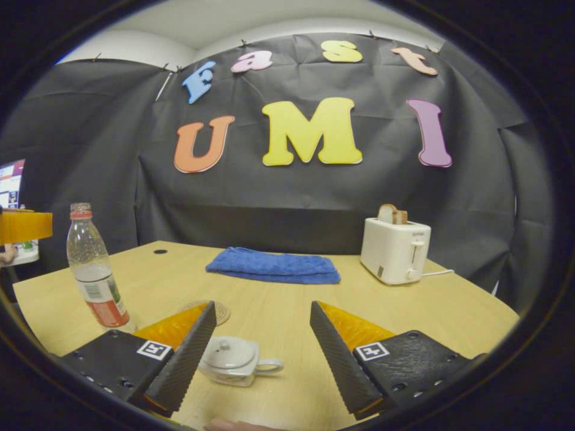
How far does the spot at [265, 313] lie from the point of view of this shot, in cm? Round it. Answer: 31 centimeters.
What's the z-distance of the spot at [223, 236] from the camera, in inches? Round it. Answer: 29 inches.
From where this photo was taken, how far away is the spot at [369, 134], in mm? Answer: 578 millimeters.
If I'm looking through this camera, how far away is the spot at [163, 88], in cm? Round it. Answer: 88 centimeters.
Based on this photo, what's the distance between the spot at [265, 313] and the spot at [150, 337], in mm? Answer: 282 millimeters.
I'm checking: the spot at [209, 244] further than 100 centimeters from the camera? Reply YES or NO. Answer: NO.
